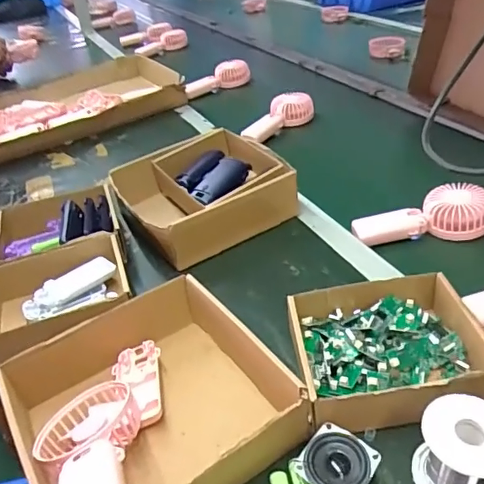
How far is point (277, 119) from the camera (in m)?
0.98
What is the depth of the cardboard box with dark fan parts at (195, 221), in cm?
74.5
